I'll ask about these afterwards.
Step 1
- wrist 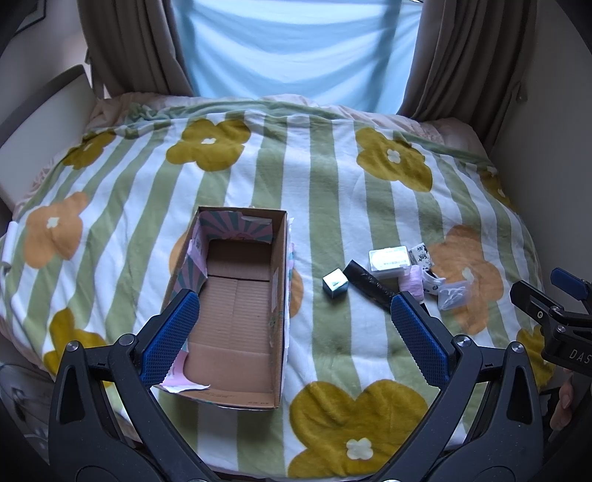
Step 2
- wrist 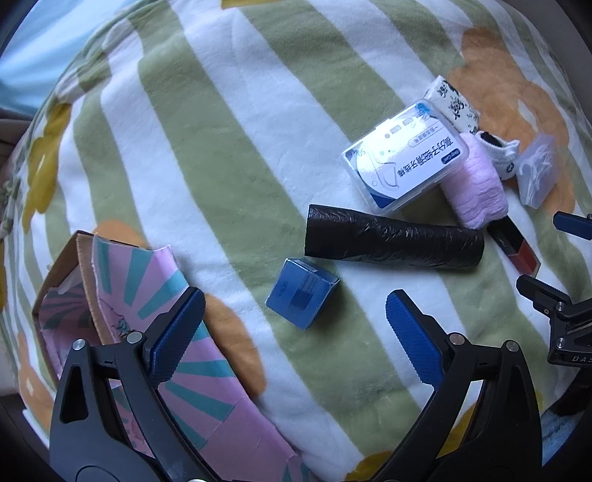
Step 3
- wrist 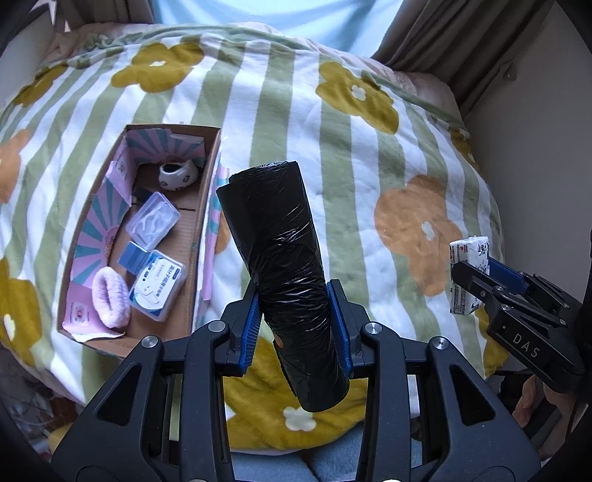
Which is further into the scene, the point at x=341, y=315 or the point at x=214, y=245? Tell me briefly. The point at x=214, y=245 lies farther out.
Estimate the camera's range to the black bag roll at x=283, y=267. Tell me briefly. Looks like 10.3 cm.
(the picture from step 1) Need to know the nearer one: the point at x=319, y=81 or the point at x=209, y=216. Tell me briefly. The point at x=209, y=216, it seems.
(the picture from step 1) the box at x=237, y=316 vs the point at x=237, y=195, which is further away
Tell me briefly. The point at x=237, y=195, by depth.
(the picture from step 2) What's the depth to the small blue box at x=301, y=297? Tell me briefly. About 14.6 cm from the camera.
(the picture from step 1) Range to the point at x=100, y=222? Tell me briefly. Somewhere near 46.6 cm.
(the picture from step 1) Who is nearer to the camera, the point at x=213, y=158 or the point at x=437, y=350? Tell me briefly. Should be the point at x=437, y=350.
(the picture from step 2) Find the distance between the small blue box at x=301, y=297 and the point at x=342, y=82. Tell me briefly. Somewhere around 20.7 cm.
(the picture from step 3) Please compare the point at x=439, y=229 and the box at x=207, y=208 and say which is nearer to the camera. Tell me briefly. The box at x=207, y=208 is in front.
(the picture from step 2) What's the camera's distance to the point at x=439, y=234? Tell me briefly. The depth is 15.6 cm.
